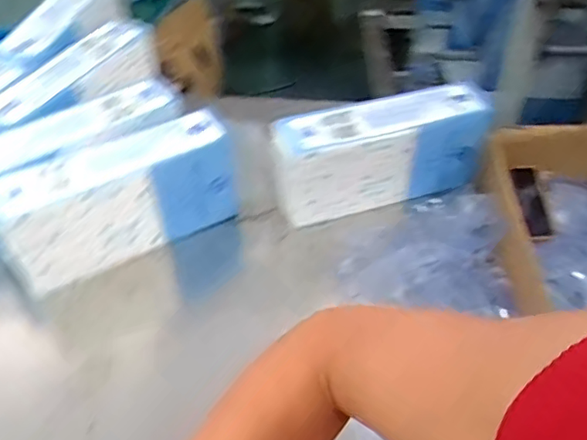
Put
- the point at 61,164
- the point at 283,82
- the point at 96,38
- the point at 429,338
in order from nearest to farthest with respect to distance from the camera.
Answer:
the point at 429,338 → the point at 61,164 → the point at 96,38 → the point at 283,82

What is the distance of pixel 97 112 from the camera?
0.864m

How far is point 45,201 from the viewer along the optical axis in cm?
75.5

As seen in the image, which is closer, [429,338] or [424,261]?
[429,338]

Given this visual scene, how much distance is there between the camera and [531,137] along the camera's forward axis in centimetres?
104.4

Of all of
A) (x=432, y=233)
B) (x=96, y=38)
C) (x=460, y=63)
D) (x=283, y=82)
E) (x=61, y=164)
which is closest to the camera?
(x=61, y=164)

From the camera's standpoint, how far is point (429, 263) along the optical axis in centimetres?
84.4

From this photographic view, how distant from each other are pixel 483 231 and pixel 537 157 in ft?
1.197

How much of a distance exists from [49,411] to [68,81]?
1.959ft

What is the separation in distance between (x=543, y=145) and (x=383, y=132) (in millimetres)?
398

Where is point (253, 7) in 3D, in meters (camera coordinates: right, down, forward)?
(-0.157, -0.846, 2.349)

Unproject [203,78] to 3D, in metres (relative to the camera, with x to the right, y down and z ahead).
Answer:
(-0.197, -0.312, 1.305)

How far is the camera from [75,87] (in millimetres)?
958

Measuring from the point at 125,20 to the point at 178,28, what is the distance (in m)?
0.221

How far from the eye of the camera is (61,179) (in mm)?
777

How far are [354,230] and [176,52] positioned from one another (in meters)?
0.613

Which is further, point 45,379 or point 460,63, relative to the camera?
point 460,63

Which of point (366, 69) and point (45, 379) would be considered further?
point (366, 69)

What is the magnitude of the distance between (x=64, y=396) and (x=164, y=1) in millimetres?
878

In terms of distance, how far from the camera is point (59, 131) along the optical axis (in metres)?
0.838

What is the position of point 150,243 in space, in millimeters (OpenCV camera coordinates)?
(-207, 34, 864)

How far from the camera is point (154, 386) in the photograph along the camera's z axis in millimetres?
871

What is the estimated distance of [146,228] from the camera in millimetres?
843
